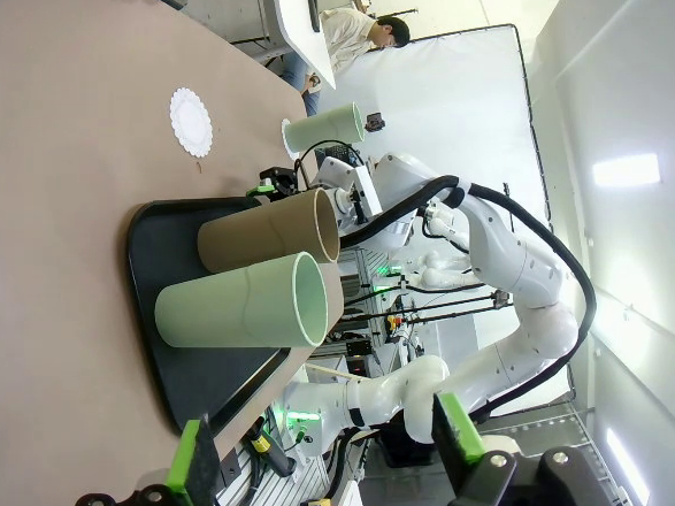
**Question:** I need to know which of the spot at [289, 390] and the spot at [469, 339] is farther from the camera. Answer in a sentence.
**Answer:** The spot at [469, 339] is farther.

**Question:** Tell me if the spot at [436, 104] is farther away than the spot at [449, 192]. Reply YES or NO.
**Answer:** YES

**Question:** Need the closer of the spot at [499, 122] and the spot at [498, 240] to the camera. Answer in a sentence.
**Answer:** The spot at [498, 240] is nearer.

